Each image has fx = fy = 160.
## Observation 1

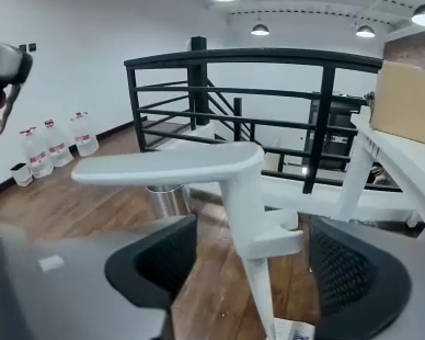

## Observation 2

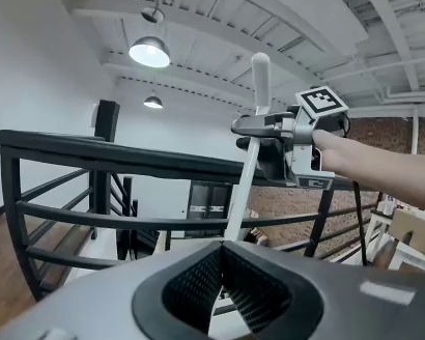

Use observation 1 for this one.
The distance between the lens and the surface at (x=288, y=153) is ninety-three centimetres.
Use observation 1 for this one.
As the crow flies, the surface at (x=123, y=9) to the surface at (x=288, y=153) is three hundred thirteen centimetres.
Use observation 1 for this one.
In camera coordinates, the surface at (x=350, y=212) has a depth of forty-three centimetres.
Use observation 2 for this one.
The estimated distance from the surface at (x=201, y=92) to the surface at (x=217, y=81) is one hundred fifty-three centimetres.
